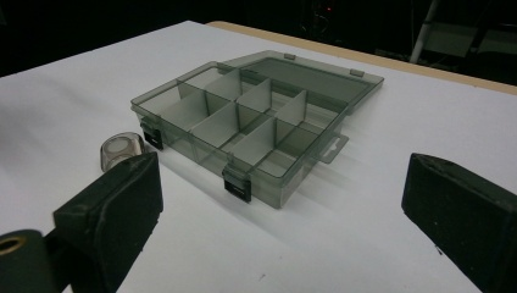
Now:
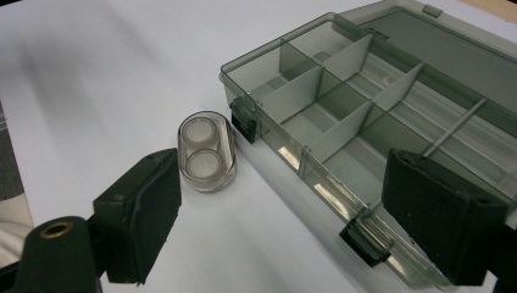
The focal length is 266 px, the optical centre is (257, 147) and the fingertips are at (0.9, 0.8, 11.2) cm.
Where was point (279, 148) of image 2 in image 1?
[181, 147]
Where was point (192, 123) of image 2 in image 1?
[112, 142]
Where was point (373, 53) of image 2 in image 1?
[246, 82]
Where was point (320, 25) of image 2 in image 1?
[206, 70]
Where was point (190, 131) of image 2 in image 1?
[111, 146]
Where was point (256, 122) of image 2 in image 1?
[160, 131]
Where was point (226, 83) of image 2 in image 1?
[137, 111]
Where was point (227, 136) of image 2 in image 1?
[139, 144]
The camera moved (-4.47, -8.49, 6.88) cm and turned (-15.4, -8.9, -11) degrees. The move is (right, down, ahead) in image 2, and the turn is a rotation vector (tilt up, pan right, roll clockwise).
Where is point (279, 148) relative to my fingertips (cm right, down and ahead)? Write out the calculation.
Same point in image 1: (181, 147)
Lens distortion: small
Without the rotation = (181, 147) rotated by (15.4, 8.9, 11) degrees = (230, 64)
Disparity in y = 64 - 148 = -84 px
Pixels from centre = 64 - 147 = -83 px
Depth = (focal length · move down - pixels from centre · move ahead) / disparity = (266 · (-8.49) - (-83) · 6.88) / (-84) = (-2258.34 - (-571.04)) / (-84) = -1687.3 / (-84) = 20.1 cm
Right of the camera = (x - centre x) · depth / focal length = (279 - 257) · 20.1 / 266 = 1.7 cm
Down from the camera = (y - centre y) · depth / focal length = (148 - 147) · 20.1 / 266 = 0.1 cm
Offset = (right, down, depth) - fingertips = (1.7, 0.1, 20.1) - (0.9, 0.8, 11.2) = (0.8, -0.7, 8.9) cm
Between the fingers? no
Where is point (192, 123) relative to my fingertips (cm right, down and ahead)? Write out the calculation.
Same point in image 1: (112, 142)
Lens distortion: small
Without the rotation = (112, 142) rotated by (15.4, 8.9, 11) degrees = (166, 48)
Disparity in y = 48 - 123 = -75 px
Pixels from centre = 48 - 147 = -99 px
Depth = (focal length · move down - pixels from centre · move ahead) / disparity = (266 · (-8.49) - (-99) · 6.88) / (-75) = (-2258.34 - (-681.12)) / (-75) = -1577.22 / (-75) = 21.0 cm
Right of the camera = (x - centre x) · depth / focal length = (192 - 257) · 21.0 / 266 = -5.1 cm
Down from the camera = (y - centre y) · depth / focal length = (123 - 147) · 21.0 / 266 = -1.9 cm
Offset = (right, down, depth) - fingertips = (-5.1, -1.9, 21.0) - (0.9, 0.8, 11.2) = (-6.0, -2.7, 9.8) cm
Between the fingers? no
